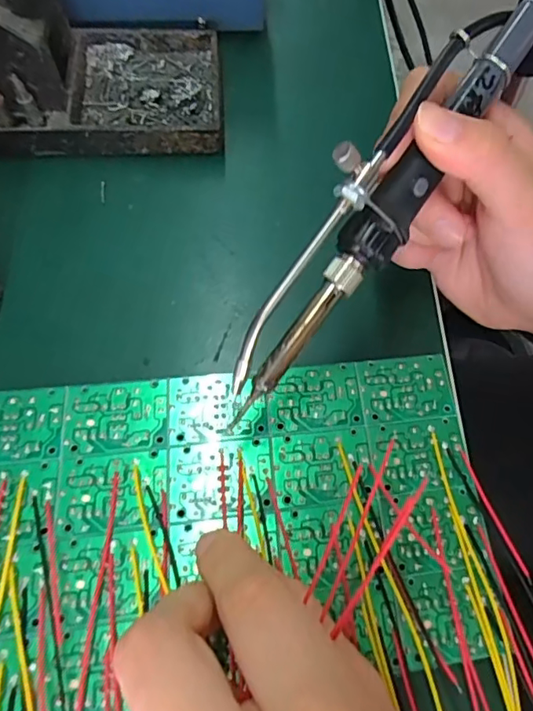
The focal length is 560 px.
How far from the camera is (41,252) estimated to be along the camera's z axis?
0.250 metres

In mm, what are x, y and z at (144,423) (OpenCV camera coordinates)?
(-40, 23, 205)

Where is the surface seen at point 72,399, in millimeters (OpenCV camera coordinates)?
(-66, 14, 209)

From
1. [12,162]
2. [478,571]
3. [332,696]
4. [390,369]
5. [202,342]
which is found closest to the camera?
[332,696]

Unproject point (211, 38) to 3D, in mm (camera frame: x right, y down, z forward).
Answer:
(-27, -169, 289)

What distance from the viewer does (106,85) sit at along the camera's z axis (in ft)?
0.942

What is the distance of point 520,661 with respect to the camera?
17.0cm

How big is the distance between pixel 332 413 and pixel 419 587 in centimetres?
6.4

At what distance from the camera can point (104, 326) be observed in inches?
9.25

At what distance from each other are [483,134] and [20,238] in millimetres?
195

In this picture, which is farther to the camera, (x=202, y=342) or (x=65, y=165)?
(x=65, y=165)

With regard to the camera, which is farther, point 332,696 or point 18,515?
point 18,515

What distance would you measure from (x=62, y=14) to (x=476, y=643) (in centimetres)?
31.4

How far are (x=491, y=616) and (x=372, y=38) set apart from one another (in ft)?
1.047

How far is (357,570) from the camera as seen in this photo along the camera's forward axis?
18.3cm

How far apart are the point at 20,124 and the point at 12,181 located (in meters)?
0.026

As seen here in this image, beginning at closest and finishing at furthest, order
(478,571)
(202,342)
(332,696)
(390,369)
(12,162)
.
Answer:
(332,696), (478,571), (390,369), (202,342), (12,162)

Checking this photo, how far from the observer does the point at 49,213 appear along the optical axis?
260mm

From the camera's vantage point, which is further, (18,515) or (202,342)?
(202,342)

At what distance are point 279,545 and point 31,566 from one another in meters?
0.075

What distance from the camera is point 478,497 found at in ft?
0.624

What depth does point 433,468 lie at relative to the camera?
195 mm

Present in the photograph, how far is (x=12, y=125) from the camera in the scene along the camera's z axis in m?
0.261
